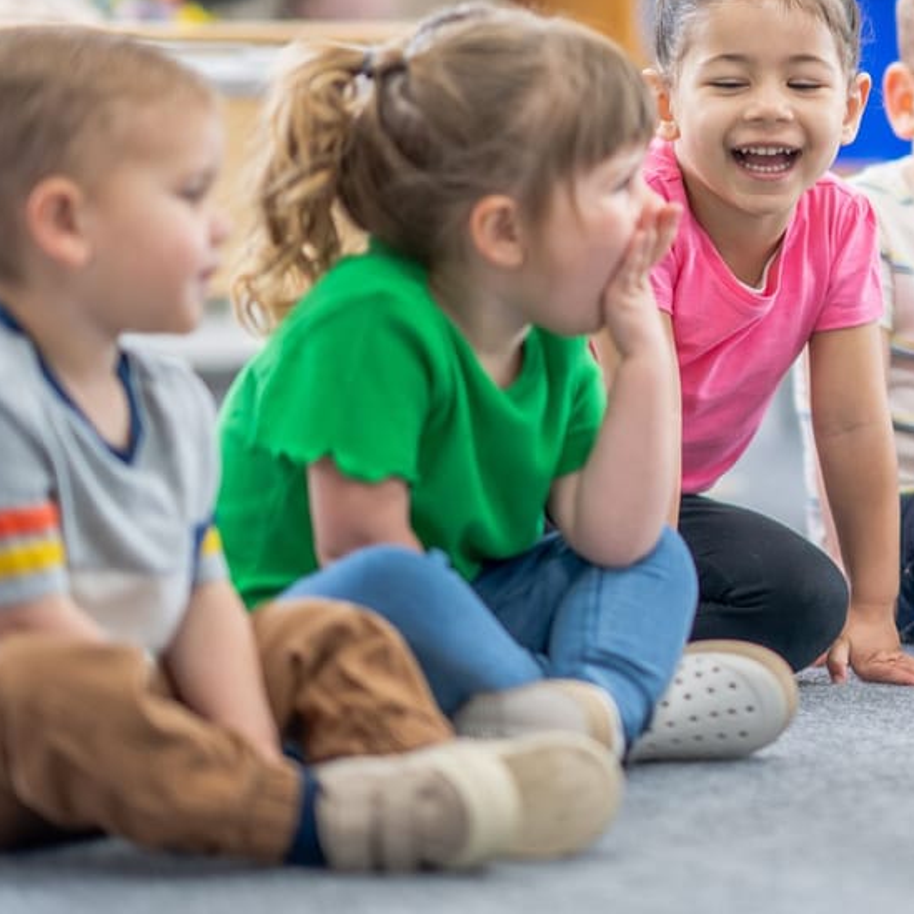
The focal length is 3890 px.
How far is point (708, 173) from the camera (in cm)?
277.6
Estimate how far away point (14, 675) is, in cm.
204.4
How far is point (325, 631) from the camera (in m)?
2.202
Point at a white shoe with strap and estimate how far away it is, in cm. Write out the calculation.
Position in the image: (720, 703)
Opposite edges: (625, 756), (789, 666)
Size in the image = sqrt((789 - 625)**2 + (756 - 666)**2) = 187 px
Actual size ~ 11.7 cm
Depth = focal length * actual size / size in the image = 3890 * 11.7 / 187 = 243.4 cm
